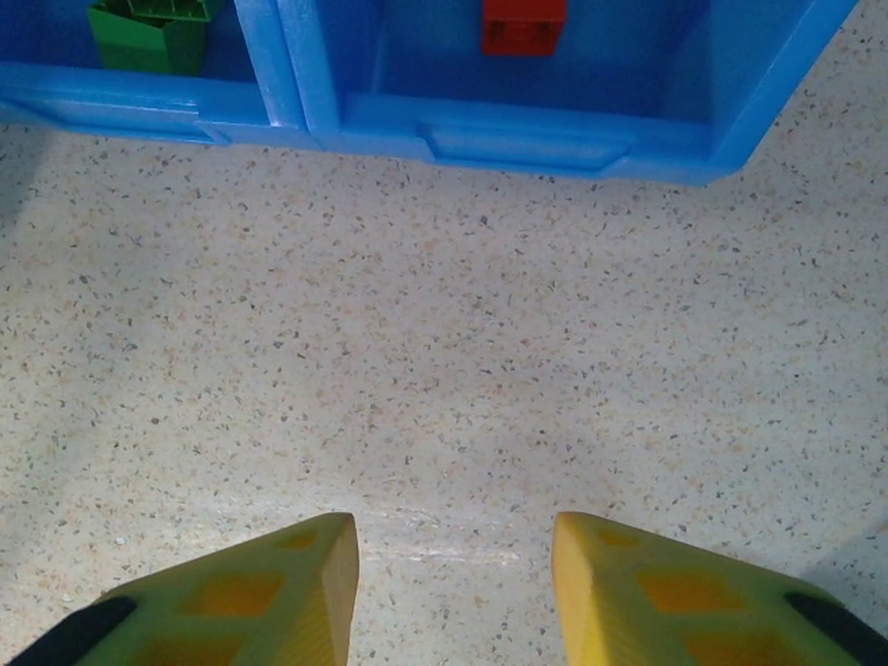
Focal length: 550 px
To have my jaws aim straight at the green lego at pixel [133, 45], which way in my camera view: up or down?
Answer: up
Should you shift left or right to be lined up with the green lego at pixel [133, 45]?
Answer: left
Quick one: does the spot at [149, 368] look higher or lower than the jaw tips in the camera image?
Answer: higher
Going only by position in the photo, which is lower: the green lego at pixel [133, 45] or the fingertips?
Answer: the fingertips
